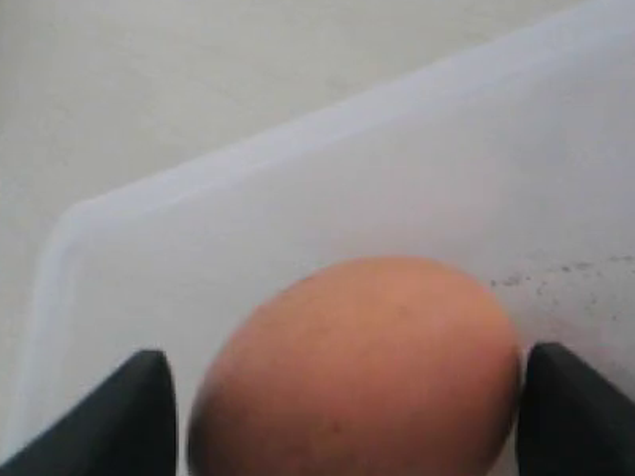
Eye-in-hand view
**So how far away from us is the brown egg located at (x=353, y=407) in this picture?
(A) 17.4 in
(B) 6.6 in
(C) 10.7 in
(D) 4.0 in**
D

**What is the distance between the point at (x=129, y=342) and the brown egg located at (x=353, y=407), measured point to point?
(A) 20.8 in
(B) 10.0 in
(C) 2.3 in
(D) 4.8 in**
D

**Depth check: is the point at (x=281, y=269) in front of the point at (x=129, y=342) from the camera's point of view?
(A) Yes
(B) No**
A

**I'd like the distance from the camera to the point at (x=244, y=34).
(A) 16.7 in
(B) 8.8 in**
B

**Which one's further back, the point at (x=594, y=454) or the point at (x=407, y=29)?
(A) the point at (x=407, y=29)
(B) the point at (x=594, y=454)**
A

**Tell which is farther away: the point at (x=197, y=250) or the point at (x=608, y=239).
(A) the point at (x=608, y=239)
(B) the point at (x=197, y=250)**
B

**In three-dimensional space, how far apart are the point at (x=281, y=269) and the point at (x=407, y=29)?
(A) 2.5 in
(B) 5.1 in
(C) 3.6 in
(D) 1.7 in**
A

